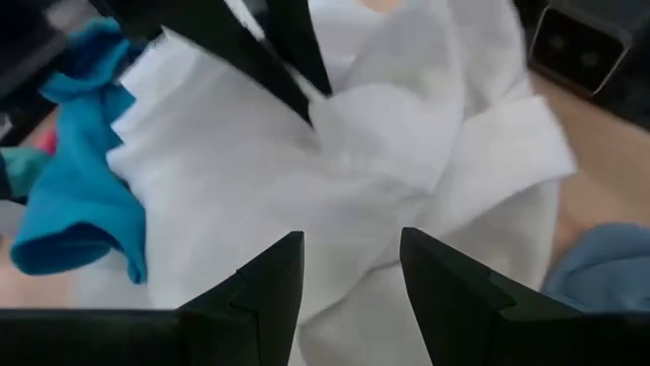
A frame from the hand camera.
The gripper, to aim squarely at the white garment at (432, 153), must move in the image up.
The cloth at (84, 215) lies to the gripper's left.
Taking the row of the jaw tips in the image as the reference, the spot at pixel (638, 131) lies above it.
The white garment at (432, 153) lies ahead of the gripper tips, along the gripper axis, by 2 cm.
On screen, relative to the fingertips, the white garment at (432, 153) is higher.
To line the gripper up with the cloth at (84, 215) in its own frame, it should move 16 cm to the left and 3 cm down.
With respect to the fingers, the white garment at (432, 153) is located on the right.
